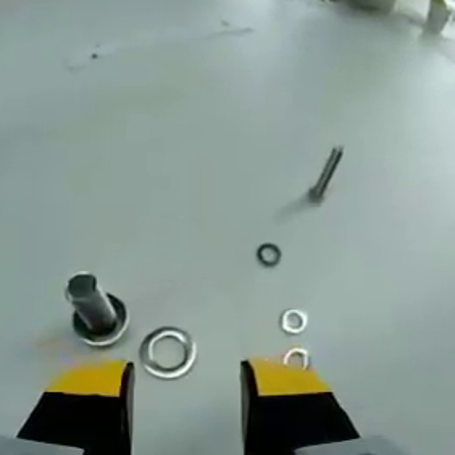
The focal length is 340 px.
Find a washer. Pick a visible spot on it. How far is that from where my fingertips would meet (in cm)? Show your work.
Where the fingertips would meet: at (176, 346), depth: about 12.4 cm
Washer: at (168, 373), depth: about 20.1 cm
Forward = object depth - fingertip depth = 20.1 - 12.4 = 7.7 cm
Right of the fingertips: about -0.7 cm
Down from the fingertips: about 5.0 cm
Straight-line distance = sqrt(forward^2 + right^2 + down^2) = sqrt(7.7^2 + (-0.7)^2 + 5.0^2) = 9.2 cm
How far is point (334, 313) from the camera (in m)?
0.224
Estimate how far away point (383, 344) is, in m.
0.209
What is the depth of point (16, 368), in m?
0.196
